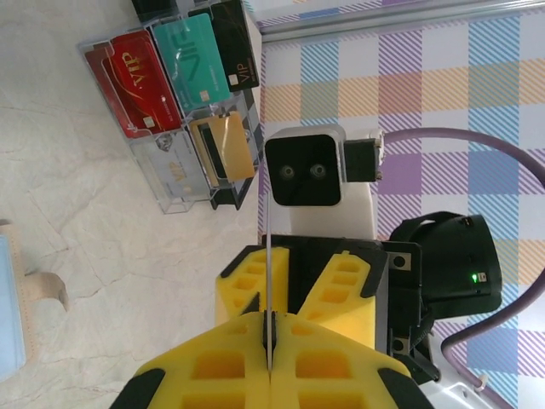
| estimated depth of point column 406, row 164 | 712 mm |
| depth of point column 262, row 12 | 717 mm |
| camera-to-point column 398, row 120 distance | 719 mm |
